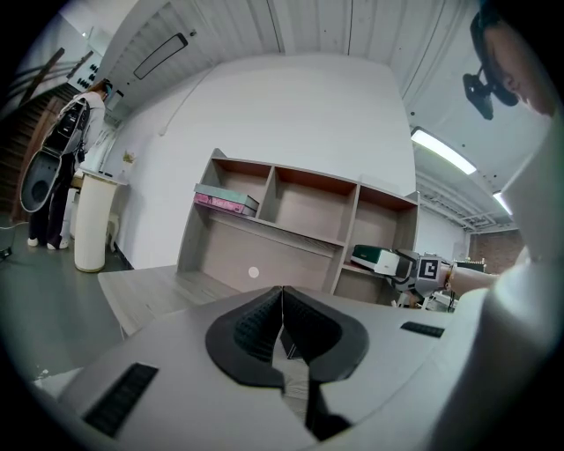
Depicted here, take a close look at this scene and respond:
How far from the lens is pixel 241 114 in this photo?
68.5 centimetres

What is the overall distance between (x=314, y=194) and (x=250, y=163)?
291 millimetres

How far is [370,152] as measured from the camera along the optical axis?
522mm

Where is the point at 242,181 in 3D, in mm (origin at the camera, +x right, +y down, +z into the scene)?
(-187, -204, 621)

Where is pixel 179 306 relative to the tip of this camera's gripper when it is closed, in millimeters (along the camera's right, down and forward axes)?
(-321, 204, 200)

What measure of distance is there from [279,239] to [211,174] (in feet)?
1.40

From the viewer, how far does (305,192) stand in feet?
1.84

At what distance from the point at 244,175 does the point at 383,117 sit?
864 millimetres

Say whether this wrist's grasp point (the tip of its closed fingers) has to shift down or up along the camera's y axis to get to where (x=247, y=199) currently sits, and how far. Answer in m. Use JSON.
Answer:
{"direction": "up", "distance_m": 0.133}

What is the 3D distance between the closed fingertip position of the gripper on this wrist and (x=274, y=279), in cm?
47.0

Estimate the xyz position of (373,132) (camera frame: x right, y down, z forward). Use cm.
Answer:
(48.0, -47.5, 53.0)

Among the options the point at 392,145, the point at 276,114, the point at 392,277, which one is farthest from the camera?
the point at 276,114

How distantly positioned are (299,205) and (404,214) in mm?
445

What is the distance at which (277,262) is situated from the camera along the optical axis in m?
0.55

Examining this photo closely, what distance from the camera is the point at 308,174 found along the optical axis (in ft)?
1.49

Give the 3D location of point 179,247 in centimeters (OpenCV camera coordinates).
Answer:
(-58.8, 13.7, 65.4)

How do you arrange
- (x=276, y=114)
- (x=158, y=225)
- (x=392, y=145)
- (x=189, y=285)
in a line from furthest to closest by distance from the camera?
(x=158, y=225) > (x=276, y=114) > (x=392, y=145) > (x=189, y=285)

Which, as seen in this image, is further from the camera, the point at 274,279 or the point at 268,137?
the point at 268,137

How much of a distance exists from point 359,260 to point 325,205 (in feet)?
0.83

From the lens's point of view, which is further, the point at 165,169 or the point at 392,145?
the point at 165,169

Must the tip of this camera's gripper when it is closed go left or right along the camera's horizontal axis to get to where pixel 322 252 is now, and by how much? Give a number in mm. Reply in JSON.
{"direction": "right", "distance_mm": 160}

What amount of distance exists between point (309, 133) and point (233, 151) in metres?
0.42

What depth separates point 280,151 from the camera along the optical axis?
600mm

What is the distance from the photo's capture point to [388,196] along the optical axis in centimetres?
39.5

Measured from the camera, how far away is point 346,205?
0.48 m

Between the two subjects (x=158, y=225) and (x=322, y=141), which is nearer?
(x=322, y=141)

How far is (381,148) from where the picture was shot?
51.5cm
